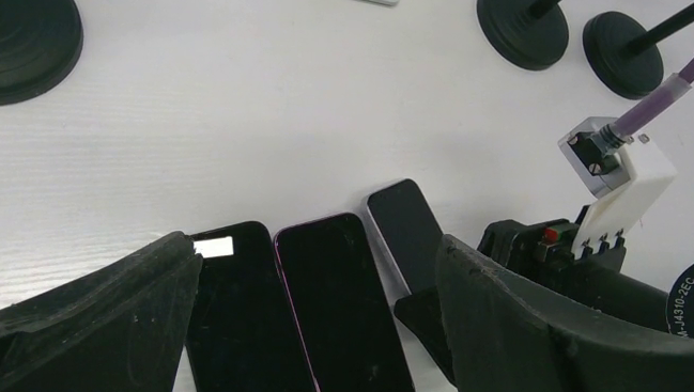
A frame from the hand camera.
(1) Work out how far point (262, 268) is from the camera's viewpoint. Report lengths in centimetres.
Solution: Approximately 31.5 cm.
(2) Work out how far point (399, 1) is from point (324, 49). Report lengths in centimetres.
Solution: Looks like 10.7 cm.
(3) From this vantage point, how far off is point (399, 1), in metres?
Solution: Roughly 0.449 m.
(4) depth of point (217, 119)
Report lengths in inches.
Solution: I'd say 13.5 in.
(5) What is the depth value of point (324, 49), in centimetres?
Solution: Point (324, 49) sits about 39.8 cm away.
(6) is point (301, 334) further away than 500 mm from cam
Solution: No
